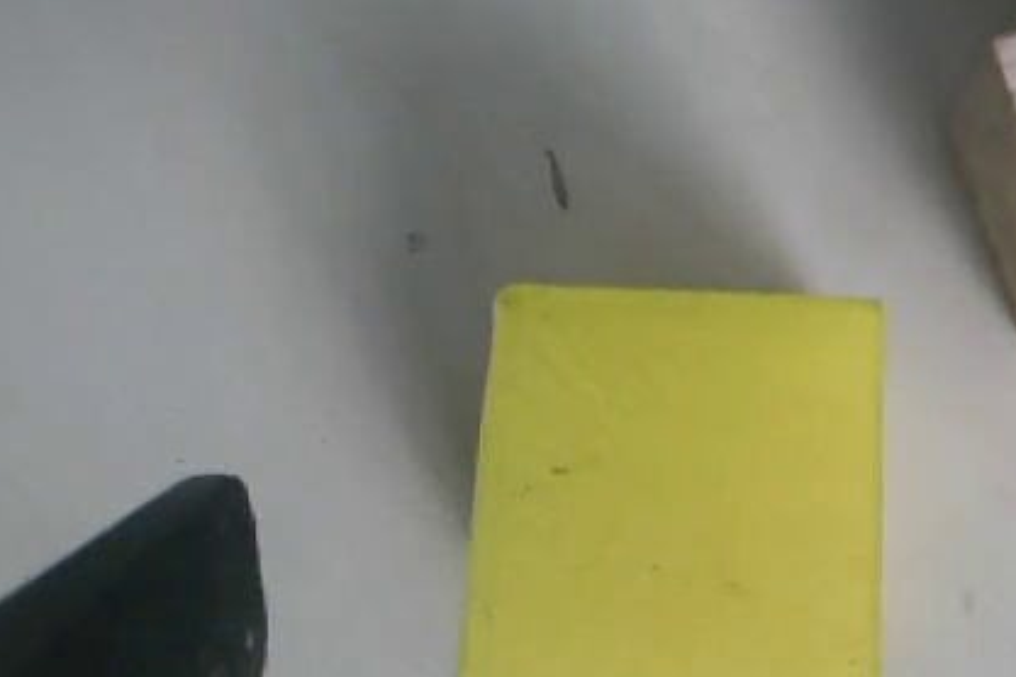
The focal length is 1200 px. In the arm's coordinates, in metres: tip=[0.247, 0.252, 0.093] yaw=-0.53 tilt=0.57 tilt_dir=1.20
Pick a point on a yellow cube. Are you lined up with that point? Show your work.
Yellow cube: pixel (678, 546)
Where the gripper would land: (729, 528)
Gap right in the image ≈ -0.007 m
Gap up in the image ≈ -0.003 m
Image right, in the arm's axes = (cos(yaw), sin(yaw)) = (cos(-0.53), sin(-0.53)) = (0.863, -0.506)
Image up, in the arm's axes = (-sin(yaw), cos(yaw)) = (0.506, 0.863)
Move = gap right · image right + gap up · image up = -0.007 · (0.863, -0.506) + (-0.003) · (0.506, 0.863) = (-0.008, 0.001) m
Goal = tip + move = (0.247, 0.252) + (-0.008, 0.001) = (0.239, 0.253) m
Length of the move = √((-0.008)² + 0.001²) = 0.008 m
Lined up (within 0.02 m)? 0.008 < 0.02, so yes
